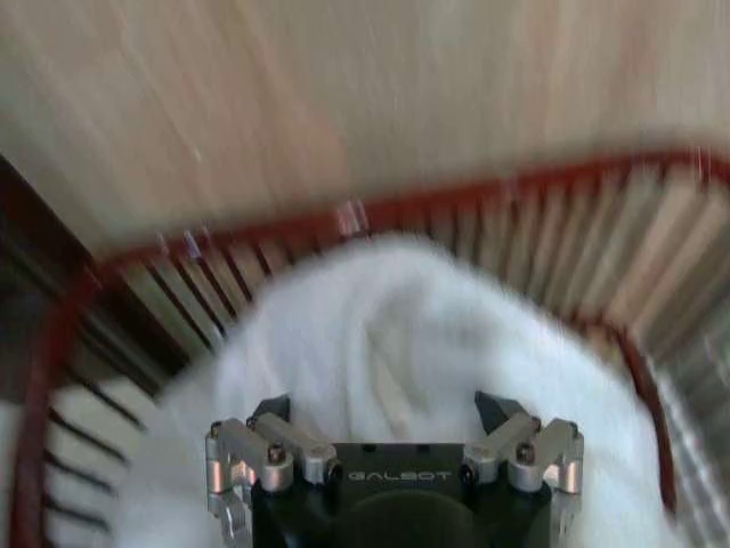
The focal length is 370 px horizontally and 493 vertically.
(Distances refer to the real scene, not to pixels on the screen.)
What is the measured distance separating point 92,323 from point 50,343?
0.026 m

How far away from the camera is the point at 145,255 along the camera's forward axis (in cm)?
24.0

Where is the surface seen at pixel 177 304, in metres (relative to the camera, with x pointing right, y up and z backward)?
(-0.138, -0.014, -0.263)

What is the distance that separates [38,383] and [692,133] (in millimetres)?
422

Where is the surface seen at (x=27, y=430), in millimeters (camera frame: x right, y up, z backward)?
(-187, -63, -201)

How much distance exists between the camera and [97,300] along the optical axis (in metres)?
0.245

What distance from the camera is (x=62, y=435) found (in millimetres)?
215

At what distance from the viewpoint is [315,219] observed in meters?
0.234

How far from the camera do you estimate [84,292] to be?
0.239m

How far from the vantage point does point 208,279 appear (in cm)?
25.1

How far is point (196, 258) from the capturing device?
0.790ft

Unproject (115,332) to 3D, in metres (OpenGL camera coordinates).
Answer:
(-0.177, -0.029, -0.256)

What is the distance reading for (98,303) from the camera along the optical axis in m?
0.245

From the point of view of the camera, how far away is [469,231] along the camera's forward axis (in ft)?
0.794
